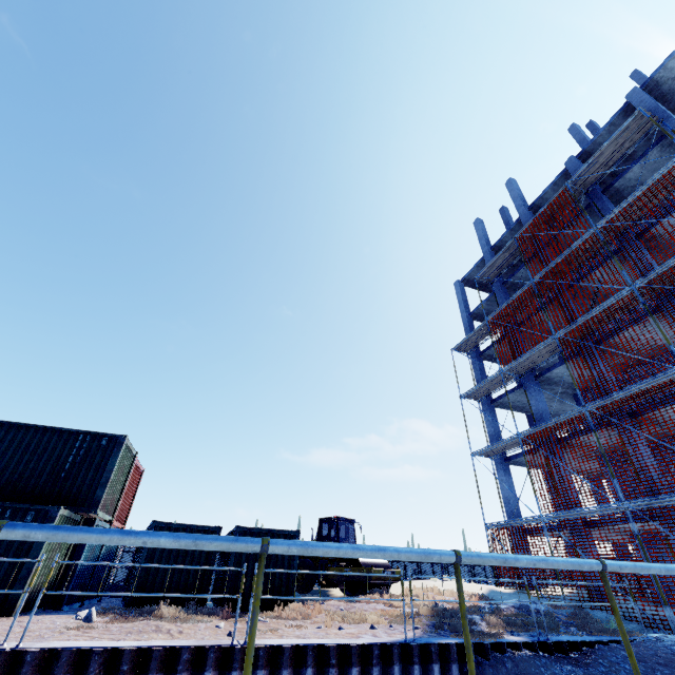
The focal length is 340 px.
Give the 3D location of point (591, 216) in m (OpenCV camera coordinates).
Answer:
(15.40, -7.33, 20.48)

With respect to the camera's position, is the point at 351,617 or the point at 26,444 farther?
the point at 26,444

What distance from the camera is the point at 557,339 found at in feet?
58.7

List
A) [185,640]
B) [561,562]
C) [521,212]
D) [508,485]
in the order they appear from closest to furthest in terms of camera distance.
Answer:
[561,562] < [185,640] < [508,485] < [521,212]

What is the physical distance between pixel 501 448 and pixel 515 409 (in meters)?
5.30

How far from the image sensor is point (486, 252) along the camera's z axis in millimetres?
27781

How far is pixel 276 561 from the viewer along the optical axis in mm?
12297

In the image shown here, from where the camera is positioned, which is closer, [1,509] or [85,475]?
[1,509]

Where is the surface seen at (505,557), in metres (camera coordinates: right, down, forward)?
(0.56, 0.73, 1.13)

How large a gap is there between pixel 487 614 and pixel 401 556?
15120 millimetres

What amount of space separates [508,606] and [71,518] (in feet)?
51.4

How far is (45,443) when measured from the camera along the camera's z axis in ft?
38.2

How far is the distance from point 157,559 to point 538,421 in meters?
19.8

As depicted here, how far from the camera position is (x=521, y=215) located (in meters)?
24.8

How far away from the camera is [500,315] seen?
2184cm

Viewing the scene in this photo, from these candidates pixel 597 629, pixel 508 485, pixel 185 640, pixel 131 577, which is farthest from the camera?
pixel 508 485

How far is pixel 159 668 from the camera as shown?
6.31 m

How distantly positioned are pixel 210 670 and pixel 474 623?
292 inches

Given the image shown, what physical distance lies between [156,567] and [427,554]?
46.1ft

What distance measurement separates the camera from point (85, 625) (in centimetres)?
801

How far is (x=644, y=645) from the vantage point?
9281 millimetres

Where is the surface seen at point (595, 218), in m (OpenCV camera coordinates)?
(15.73, -7.24, 20.59)

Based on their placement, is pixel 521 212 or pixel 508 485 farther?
pixel 521 212
